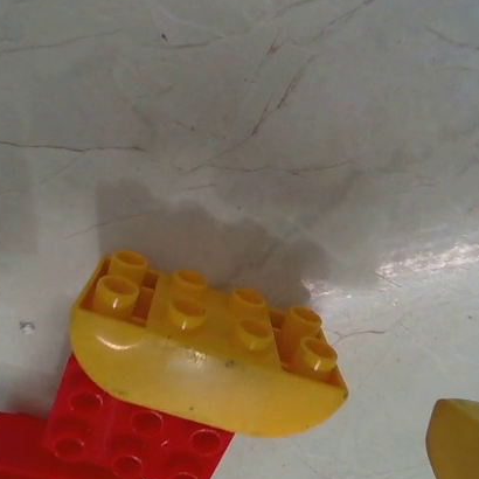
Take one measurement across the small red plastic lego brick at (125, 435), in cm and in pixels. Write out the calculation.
Real size ≈ 4.8 cm
Endpoints: (55, 401), (210, 477)
Size in the image = √((210 - 55)² + (477 - 401)²) = 173 px
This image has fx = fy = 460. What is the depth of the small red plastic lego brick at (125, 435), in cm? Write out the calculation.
Depth = focal length · real size / size in the image = 460 · 4.8 / 173 = 12.8 cm
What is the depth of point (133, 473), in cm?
12.3
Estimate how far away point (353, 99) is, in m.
0.108
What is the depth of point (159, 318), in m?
0.103
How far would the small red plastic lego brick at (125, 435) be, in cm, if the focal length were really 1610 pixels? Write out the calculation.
Depth = focal length · real size / size in the image = 1610 · 4.8 / 173 = 44.7 cm
